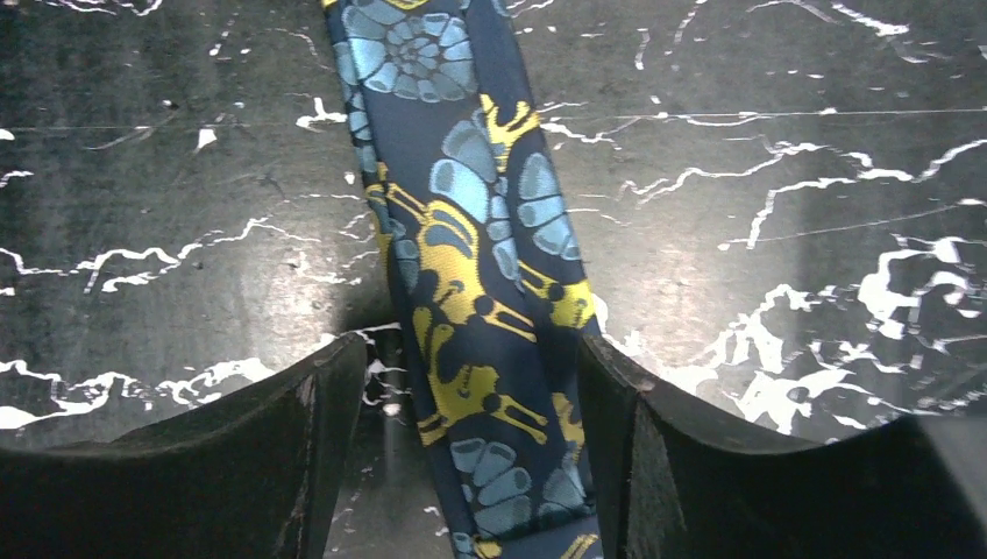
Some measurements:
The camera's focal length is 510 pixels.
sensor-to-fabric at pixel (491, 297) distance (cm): 14
